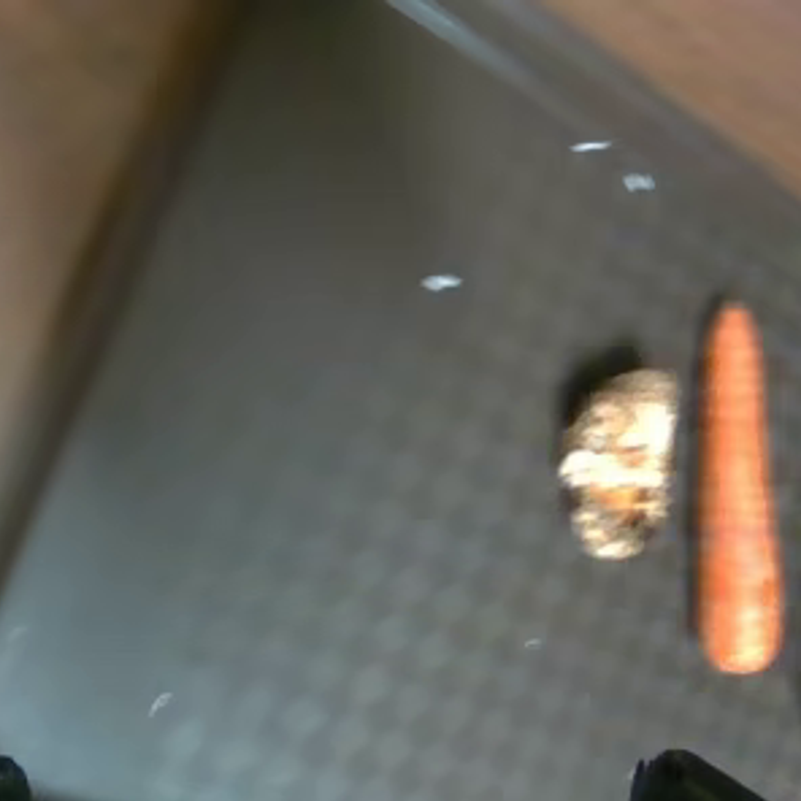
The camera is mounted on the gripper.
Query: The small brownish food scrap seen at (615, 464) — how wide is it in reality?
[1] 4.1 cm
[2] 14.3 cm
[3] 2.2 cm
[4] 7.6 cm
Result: 1
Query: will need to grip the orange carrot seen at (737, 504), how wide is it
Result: 2.6 cm
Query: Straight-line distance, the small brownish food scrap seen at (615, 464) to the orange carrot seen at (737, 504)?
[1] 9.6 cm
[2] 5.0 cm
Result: 2
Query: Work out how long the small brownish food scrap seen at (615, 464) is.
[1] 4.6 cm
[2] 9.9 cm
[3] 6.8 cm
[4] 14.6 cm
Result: 3
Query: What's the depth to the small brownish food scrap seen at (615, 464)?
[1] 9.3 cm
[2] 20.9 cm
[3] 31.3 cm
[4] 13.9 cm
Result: 3
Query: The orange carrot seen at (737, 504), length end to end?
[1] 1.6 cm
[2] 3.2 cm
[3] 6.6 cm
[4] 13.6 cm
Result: 4
